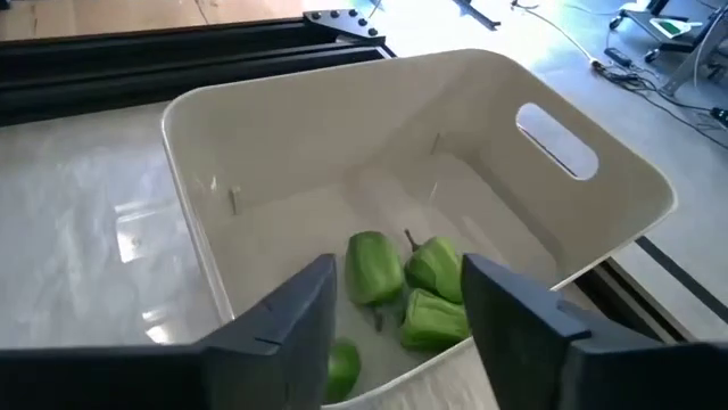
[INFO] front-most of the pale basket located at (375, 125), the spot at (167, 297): The spot at (167, 297).
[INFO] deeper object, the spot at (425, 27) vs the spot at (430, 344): The spot at (425, 27).
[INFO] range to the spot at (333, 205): 23.1 cm.
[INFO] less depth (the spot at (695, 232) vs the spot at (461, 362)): The spot at (461, 362).
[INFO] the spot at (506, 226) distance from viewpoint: 24.0 cm.
